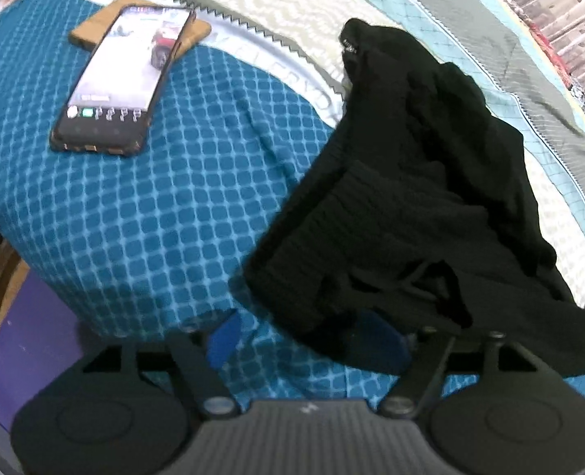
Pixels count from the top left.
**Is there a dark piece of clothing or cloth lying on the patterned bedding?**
Yes, there is.

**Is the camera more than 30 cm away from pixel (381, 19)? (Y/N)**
Y.

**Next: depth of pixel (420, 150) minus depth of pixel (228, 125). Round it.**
The range offset of pixel (420, 150) beyond pixel (228, 125) is 6 cm.

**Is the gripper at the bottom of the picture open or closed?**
The gripper is open, with its two fingers spread apart.

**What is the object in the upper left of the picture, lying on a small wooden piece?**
It is a smartphone with its screen on.

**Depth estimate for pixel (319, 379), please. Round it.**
Relative to the camera, pixel (319, 379) sits at a depth of 18 cm.

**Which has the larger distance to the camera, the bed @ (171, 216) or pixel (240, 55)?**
Looking at the bed @ (171, 216) and pixel (240, 55), the one further back is pixel (240, 55).

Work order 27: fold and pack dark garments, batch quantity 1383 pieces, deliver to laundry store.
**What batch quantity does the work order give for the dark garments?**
The work order gives a batch quantity of 1383 pieces.

